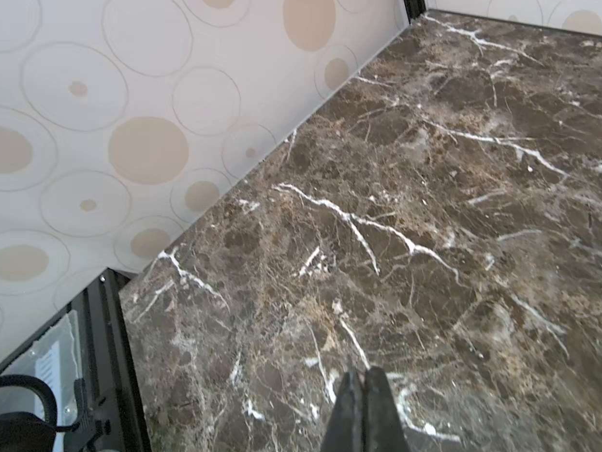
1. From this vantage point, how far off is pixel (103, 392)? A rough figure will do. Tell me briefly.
It's roughly 18 inches from the lens.
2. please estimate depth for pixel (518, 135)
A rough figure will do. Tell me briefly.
Depth: 13 inches.
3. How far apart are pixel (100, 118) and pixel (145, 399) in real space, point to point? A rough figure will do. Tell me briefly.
About 14 inches, straight-line.
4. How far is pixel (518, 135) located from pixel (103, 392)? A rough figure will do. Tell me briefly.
They're about 23 inches apart.
